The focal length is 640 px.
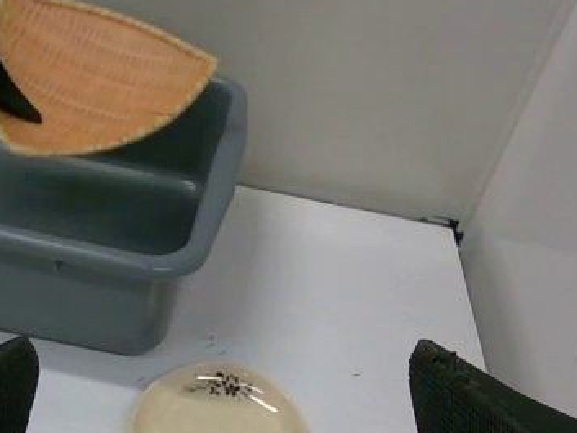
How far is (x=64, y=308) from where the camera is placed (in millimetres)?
544

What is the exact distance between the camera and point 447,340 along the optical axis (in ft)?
2.306

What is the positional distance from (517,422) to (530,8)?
2.408 ft

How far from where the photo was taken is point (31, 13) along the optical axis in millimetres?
612

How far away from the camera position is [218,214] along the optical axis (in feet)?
1.811

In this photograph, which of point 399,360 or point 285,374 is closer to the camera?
point 285,374

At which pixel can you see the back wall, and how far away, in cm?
[363, 30], 76.6 cm

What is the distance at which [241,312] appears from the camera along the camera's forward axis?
0.669 meters

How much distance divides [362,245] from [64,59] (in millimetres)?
409

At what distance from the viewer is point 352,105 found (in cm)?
82.2

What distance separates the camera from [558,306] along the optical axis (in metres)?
0.625

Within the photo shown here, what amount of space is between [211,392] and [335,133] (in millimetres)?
404

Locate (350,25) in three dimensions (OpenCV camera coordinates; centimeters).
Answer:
(7.0, -21.8, 76.2)

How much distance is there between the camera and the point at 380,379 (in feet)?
2.085

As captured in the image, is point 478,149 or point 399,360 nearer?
point 399,360

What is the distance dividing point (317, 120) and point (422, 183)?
0.557 ft

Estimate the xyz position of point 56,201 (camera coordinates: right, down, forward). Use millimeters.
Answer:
(-277, -18, 751)

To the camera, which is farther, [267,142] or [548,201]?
[267,142]
